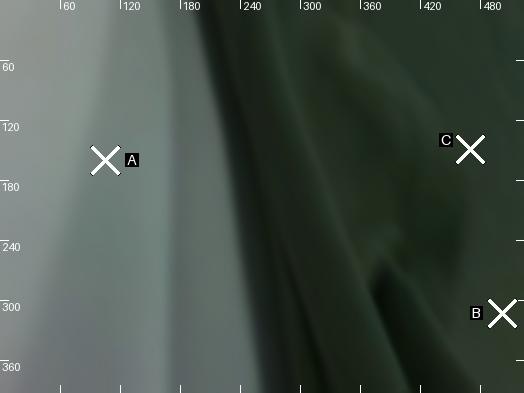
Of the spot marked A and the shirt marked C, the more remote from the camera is the shirt marked C.
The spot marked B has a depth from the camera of 37.6cm.
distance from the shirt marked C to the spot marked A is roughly 20.2cm
